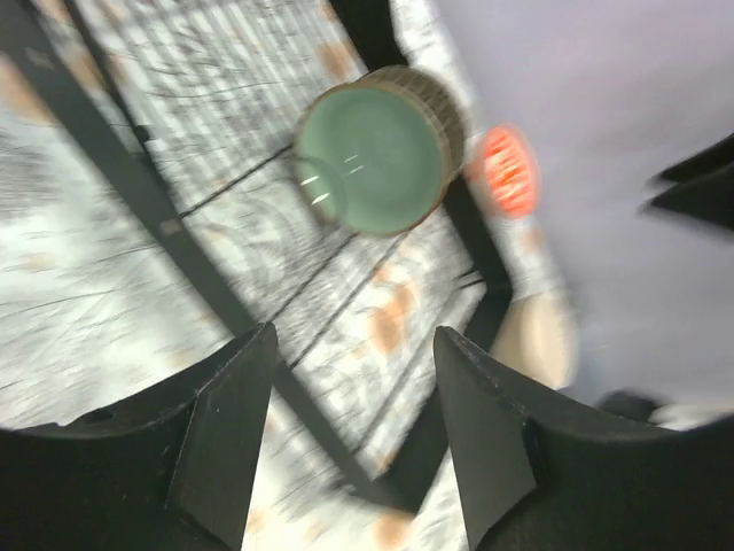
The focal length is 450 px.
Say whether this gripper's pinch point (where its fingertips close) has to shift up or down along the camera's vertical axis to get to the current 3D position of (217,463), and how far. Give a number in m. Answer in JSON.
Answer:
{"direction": "down", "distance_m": 0.019}

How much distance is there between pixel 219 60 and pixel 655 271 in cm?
67.2

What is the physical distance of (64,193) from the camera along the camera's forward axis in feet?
0.817

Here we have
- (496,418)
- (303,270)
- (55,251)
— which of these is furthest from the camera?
(303,270)

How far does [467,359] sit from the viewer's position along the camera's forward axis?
0.360 ft

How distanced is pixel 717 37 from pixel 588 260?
33.1 centimetres

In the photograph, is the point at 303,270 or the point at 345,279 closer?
the point at 303,270

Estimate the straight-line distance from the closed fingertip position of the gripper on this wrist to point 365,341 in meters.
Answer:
0.258

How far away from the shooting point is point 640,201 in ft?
2.070

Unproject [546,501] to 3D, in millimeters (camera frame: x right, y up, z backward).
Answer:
(26, -31, -62)

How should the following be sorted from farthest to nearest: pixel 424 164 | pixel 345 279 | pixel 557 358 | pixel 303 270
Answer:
pixel 557 358
pixel 345 279
pixel 303 270
pixel 424 164

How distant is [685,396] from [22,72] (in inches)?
38.34

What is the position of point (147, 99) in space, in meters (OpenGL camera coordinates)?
(-0.137, 0.118, -0.291)

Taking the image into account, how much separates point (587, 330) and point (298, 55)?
683 mm

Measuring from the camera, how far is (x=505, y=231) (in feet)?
2.103

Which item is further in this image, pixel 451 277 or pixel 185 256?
pixel 451 277

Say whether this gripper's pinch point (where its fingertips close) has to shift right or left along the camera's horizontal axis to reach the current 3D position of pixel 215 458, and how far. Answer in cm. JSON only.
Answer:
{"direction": "left", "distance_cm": 2.7}

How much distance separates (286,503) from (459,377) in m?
0.260

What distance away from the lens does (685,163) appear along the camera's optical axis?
1.510 feet

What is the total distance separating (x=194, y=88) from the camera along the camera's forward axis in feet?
1.039

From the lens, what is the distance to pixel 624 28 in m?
0.529

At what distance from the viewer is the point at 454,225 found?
47.9 centimetres

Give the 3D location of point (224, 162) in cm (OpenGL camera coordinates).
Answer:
(-9.7, 8.5, -32.6)

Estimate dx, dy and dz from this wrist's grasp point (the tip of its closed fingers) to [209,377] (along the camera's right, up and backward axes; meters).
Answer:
(-0.031, -0.003, 0.052)

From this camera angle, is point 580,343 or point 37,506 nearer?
point 37,506

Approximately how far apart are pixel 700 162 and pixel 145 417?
55.4 cm

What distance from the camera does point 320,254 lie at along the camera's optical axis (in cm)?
38.1
